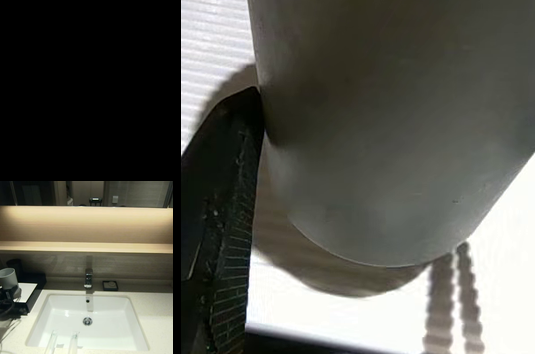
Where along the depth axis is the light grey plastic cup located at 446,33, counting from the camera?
6.8 cm

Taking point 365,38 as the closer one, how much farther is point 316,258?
9.7 cm

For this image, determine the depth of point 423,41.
7.0 cm

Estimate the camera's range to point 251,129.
11.2 cm

